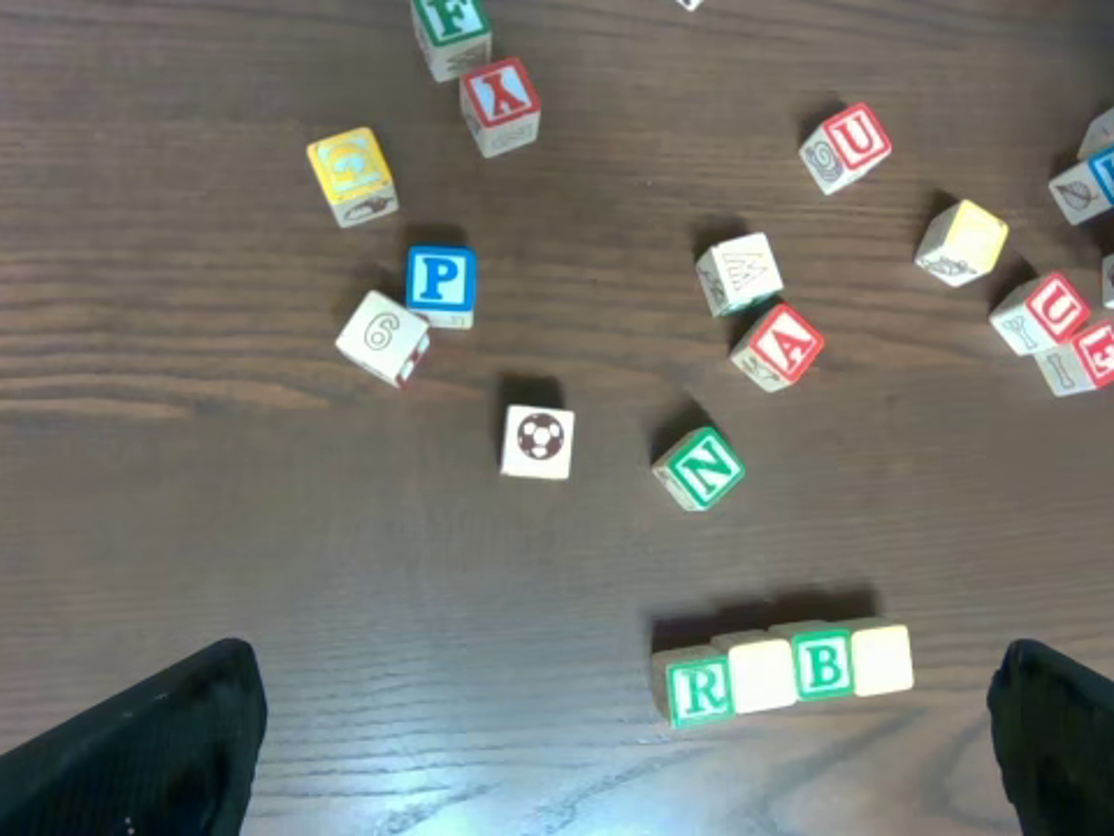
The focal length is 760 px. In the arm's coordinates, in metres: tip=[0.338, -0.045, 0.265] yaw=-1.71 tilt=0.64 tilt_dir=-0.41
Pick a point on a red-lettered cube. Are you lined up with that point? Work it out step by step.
Red-lettered cube: at (783, 344)
Where the gripper would land, going straight down: (503, 577)
Offset right in the image ≈ 0.129 m
Offset up in the image ≈ 0.113 m
Image right, in the arm's axes = (cos(yaw), sin(yaw)) = (cos(-1.71), sin(-1.71)) = (-0.139, -0.990)
Image up, in the arm's axes = (-sin(yaw), cos(yaw)) = (0.990, -0.139)
Move = offset right × image right + offset up × image up = 0.129 × (-0.139, -0.990) + 0.113 × (0.990, -0.139) = (0.094, -0.143) m
Target = tip + move = (0.338, -0.045) + (0.094, -0.143) = (0.432, -0.188) m
Length of the move = √(0.094² + (-0.143)²) = 0.171 m
Lined up (within 0.02 m)? 0.171 ≥ 0.02, so no
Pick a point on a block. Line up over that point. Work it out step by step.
Block: at (349, 163)
Where the gripper would land, going straight down: (503, 577)
Offset right in the image ≈ -0.077 m
Offset up in the image ≈ 0.183 m
Image right, in the arm's axes = (cos(yaw), sin(yaw)) = (cos(-1.71), sin(-1.71)) = (-0.139, -0.990)
Image up, in the arm's axes = (-sin(yaw), cos(yaw)) = (0.990, -0.139)
Move = offset right × image right + offset up × image up = -0.077 × (-0.139, -0.990) + 0.183 × (0.990, -0.139) = (0.192, 0.051) m
Target = tip + move = (0.338, -0.045) + (0.192, 0.051) = (0.530, 0.006) m
Length of the move = √(0.192² + 0.051²) = 0.199 m
Lined up before the move (within 0.02 m)? 0.199 ≥ 0.02, so no
